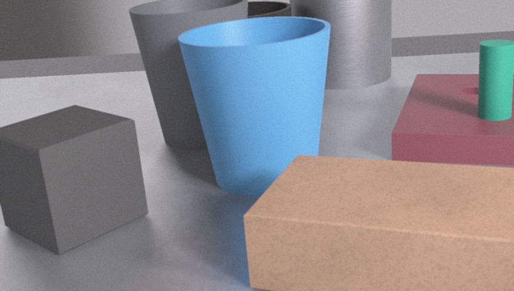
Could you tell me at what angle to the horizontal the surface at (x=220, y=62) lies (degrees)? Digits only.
82

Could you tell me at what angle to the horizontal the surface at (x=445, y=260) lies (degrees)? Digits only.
90

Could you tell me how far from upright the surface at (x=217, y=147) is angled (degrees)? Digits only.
8

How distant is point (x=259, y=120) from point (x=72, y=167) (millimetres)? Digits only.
103

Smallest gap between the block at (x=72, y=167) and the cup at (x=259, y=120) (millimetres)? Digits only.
42

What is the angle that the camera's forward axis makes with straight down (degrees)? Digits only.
70

